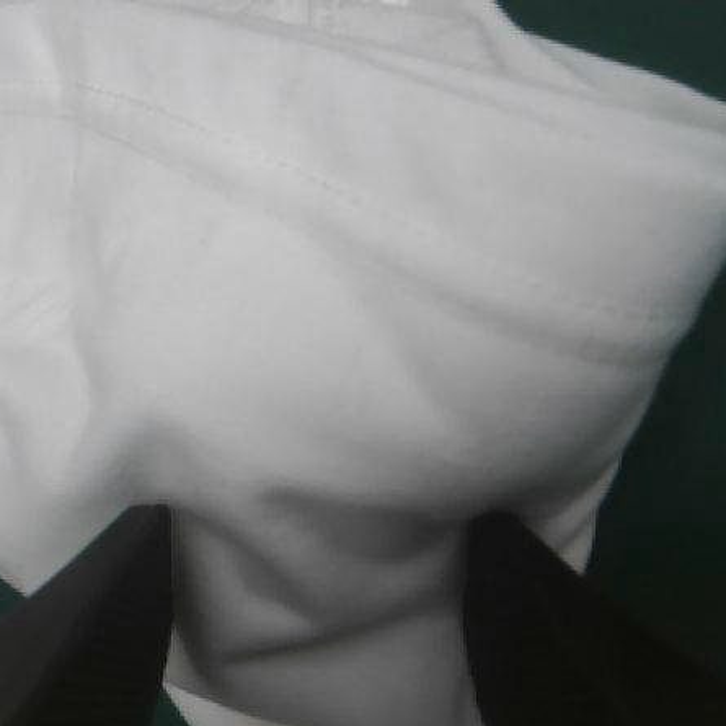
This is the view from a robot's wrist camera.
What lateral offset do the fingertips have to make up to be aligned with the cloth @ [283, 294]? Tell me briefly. For the cloth @ [283, 294]: 0.6 centimetres left.
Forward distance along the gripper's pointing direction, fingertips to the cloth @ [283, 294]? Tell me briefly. 1.4 centimetres more.
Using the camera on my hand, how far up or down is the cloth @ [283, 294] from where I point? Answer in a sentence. Shift 3.9 centimetres up to line up.
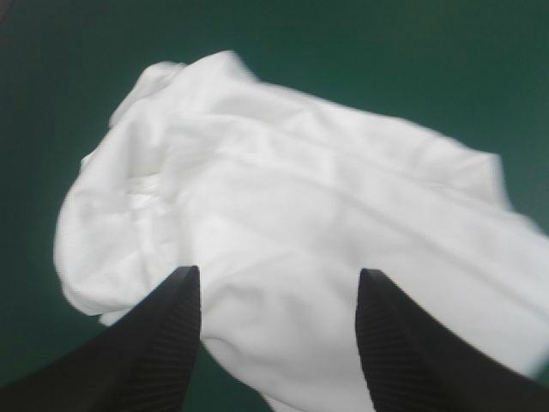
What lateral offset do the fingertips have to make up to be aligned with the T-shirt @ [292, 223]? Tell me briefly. For the T-shirt @ [292, 223]: 0.9 centimetres right.
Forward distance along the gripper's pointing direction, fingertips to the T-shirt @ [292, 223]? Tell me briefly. 12.5 centimetres more.
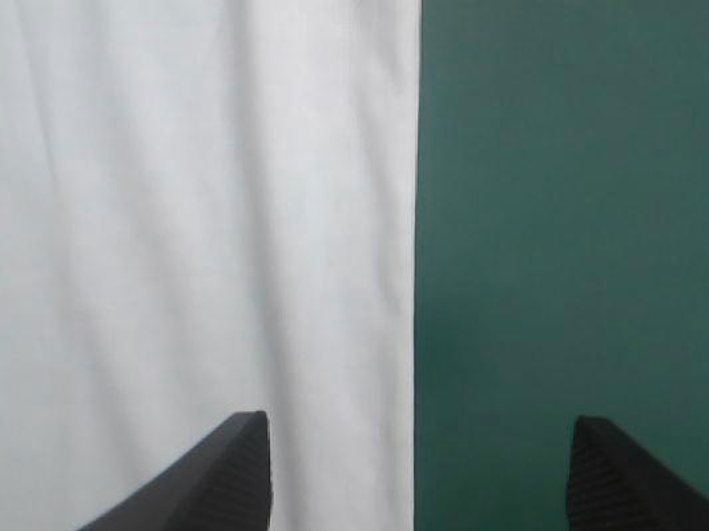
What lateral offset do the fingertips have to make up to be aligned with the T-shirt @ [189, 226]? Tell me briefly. For the T-shirt @ [189, 226]: 8.2 centimetres left.
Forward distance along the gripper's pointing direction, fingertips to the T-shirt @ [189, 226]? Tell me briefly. 12.5 centimetres more.
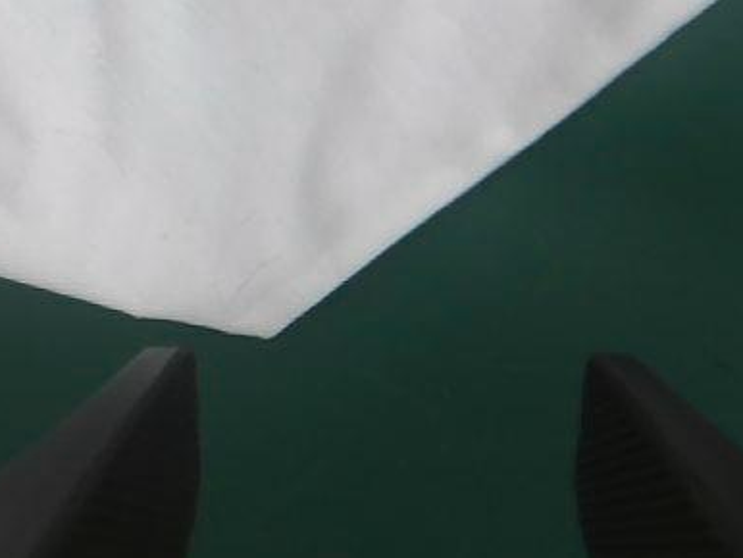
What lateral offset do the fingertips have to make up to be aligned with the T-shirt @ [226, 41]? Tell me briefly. For the T-shirt @ [226, 41]: 3.6 centimetres left.
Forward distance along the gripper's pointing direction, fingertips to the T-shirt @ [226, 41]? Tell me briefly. 10.9 centimetres more.
